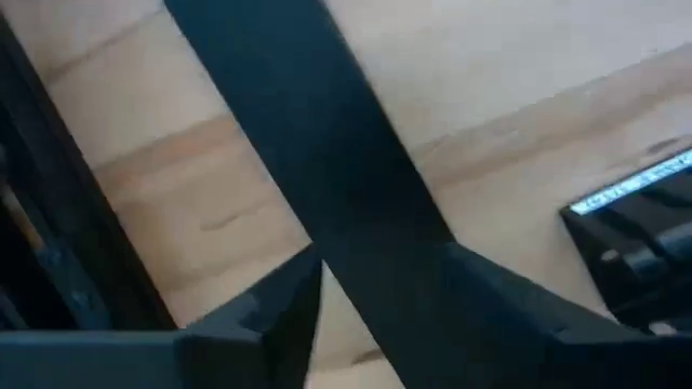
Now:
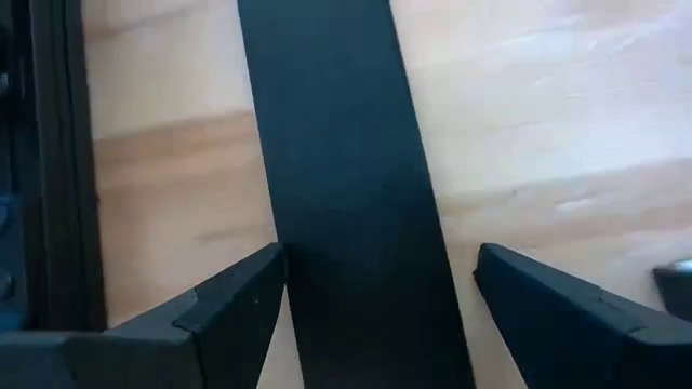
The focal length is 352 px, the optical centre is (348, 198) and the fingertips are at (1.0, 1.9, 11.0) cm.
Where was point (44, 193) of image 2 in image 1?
[76, 224]
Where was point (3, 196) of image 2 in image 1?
[49, 240]
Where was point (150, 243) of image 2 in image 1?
[174, 237]
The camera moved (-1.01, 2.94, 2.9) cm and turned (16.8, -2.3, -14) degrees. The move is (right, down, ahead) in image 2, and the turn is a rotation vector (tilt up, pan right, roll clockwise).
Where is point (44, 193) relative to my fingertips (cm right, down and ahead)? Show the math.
Match in image 1: (76, 224)
Lens distortion: small
Corrected for the turn = (76, 224) rotated by (-16.8, 2.3, 14) degrees = (77, 262)
Shift in y = 262 - 193 = 69 px
Pixels from centre = 262 - 198 = 64 px
Depth = (focal length * move down - pixels from centre * move ahead) / shift = (352 * 2.94 - 64 * 2.9) / 69 = (1034.88 - 185.6) / 69 = 849.28 / 69 = 12.3 cm
Right of the camera: about -10.8 cm
Down from the camera: about -0.1 cm
Offset = (right, down, depth) - fingertips = (-10.8, -0.1, 12.3) - (1.0, 1.9, 11.0) = (-11.8, -2.0, 1.3) cm
Would the fingertips close on that exact spot? no
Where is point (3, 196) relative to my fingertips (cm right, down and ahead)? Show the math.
Match in image 1: (49, 240)
Lens distortion: small
Corrected for the turn = (49, 240) rotated by (-16.8, 2.3, 14) degrees = (45, 271)
Shift in y = 271 - 196 = 75 px
Pixels from centre = 271 - 198 = 73 px
Depth = (focal length * move down - pixels from centre * move ahead) / shift = (352 * 2.94 - 73 * 2.9) / 75 = (1034.88 - 211.7) / 75 = 823.18 / 75 = 11.0 cm
Right of the camera = (x - centre x) * depth / focal length = (3 - 348) * 11.0 / 352 = -10.8 cm
Down from the camera = (y - centre y) * depth / focal length = (196 - 198) * 11.0 / 352 = -0.1 cm
Offset = (right, down, depth) - fingertips = (-10.8, -0.1, 11.0) - (1.0, 1.9, 11.0) = (-11.8, -2.0, 0.0) cm
Would the fingertips close on that exact spot? no
